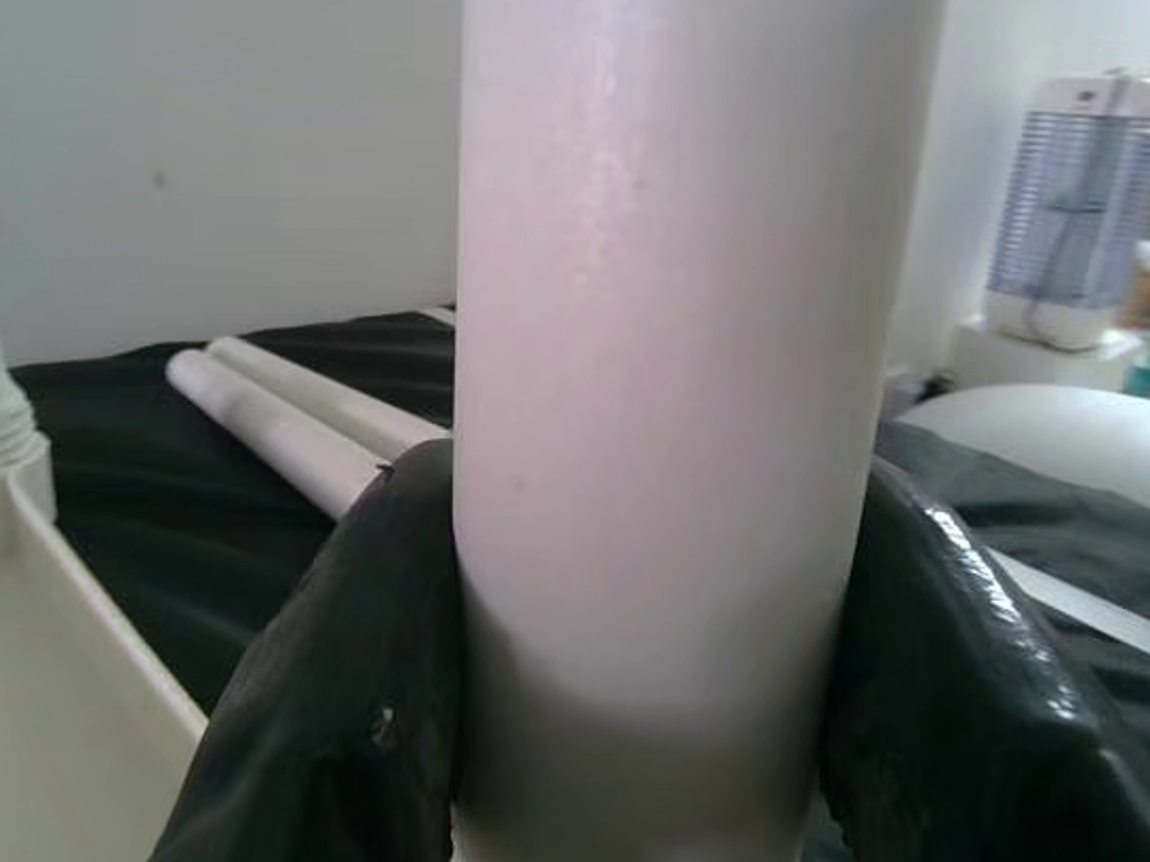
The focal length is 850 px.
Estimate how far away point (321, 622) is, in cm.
6.1
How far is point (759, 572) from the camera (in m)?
0.06
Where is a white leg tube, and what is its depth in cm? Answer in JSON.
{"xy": [698, 79], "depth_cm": 5.6}
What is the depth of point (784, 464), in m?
0.06
